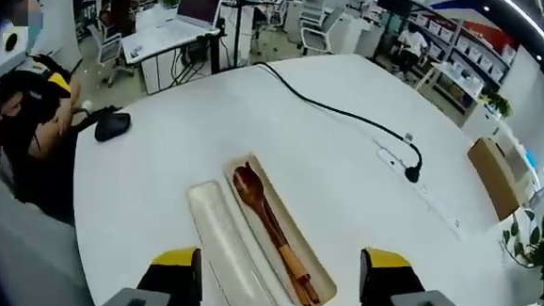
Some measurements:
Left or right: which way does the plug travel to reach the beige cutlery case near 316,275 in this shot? left
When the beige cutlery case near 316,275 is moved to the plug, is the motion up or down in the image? up
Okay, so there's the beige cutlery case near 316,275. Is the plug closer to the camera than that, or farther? farther
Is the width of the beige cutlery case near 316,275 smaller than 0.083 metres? Yep
